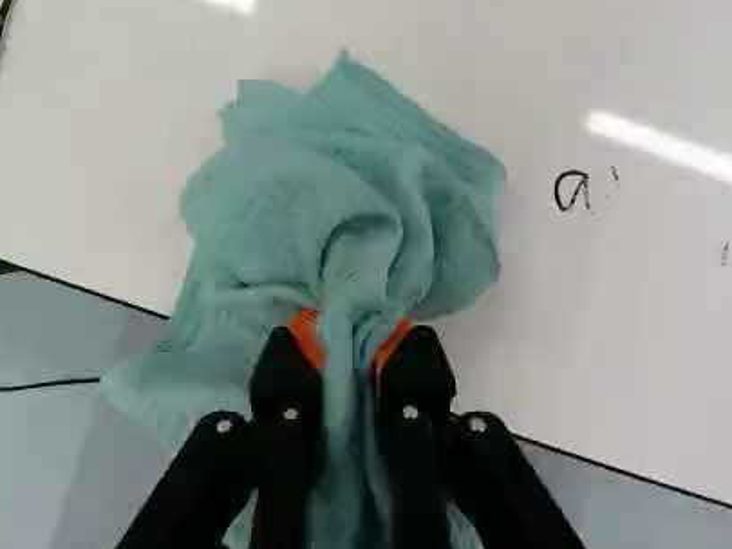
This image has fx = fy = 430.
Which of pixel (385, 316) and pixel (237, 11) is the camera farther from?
pixel (237, 11)
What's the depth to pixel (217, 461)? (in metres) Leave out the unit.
0.116
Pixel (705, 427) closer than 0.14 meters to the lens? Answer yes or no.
no
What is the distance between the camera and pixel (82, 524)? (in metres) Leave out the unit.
1.039
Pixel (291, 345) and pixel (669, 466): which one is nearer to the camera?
pixel (291, 345)
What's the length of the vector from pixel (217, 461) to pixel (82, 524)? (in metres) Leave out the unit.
1.250
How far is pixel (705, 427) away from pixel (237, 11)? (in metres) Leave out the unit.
0.353
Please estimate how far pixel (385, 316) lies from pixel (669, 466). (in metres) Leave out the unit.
0.215
